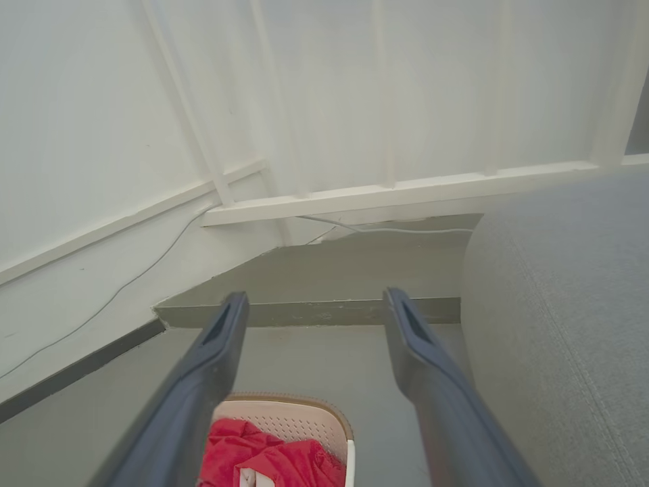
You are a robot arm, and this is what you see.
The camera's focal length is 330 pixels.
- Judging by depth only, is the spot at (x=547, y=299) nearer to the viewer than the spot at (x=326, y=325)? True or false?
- true
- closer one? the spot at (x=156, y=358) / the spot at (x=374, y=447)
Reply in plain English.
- The spot at (x=374, y=447) is closer to the camera.
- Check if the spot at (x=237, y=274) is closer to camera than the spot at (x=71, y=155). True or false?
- false
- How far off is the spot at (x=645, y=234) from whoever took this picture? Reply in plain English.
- Close to 32.3 centimeters.
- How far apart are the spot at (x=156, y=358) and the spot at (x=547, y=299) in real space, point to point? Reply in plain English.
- About 88.5 centimeters, straight-line.
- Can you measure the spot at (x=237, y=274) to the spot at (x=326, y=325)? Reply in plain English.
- The distance is about 32.1 centimeters.
